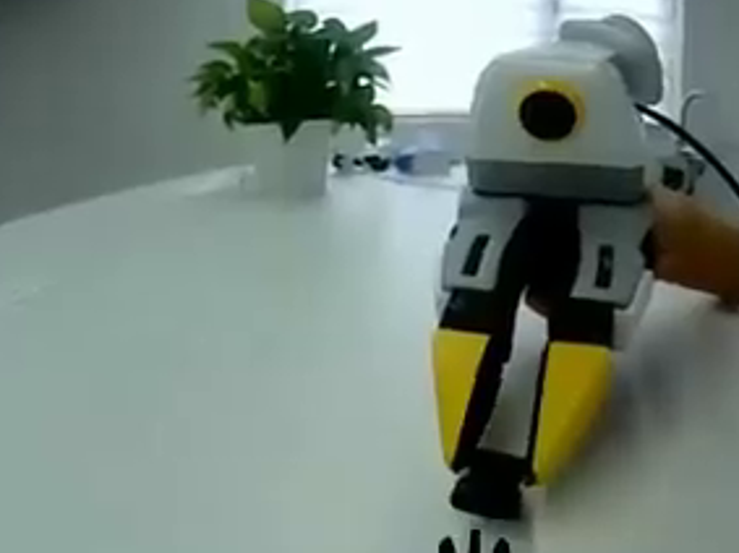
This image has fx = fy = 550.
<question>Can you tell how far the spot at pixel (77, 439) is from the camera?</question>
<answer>8.0 in from the camera.</answer>
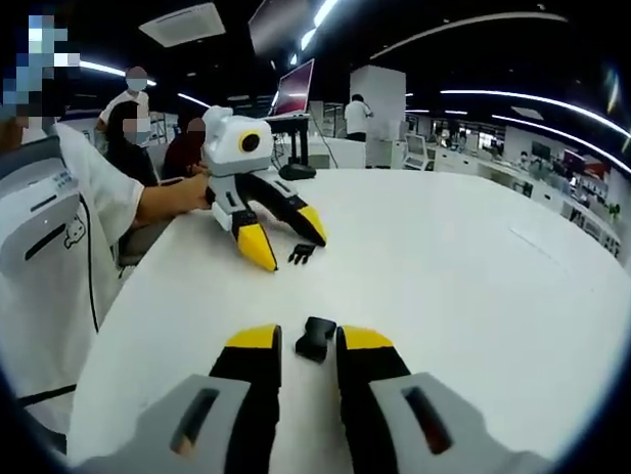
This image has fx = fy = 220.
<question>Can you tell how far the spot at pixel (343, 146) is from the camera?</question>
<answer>76.6 in from the camera.</answer>
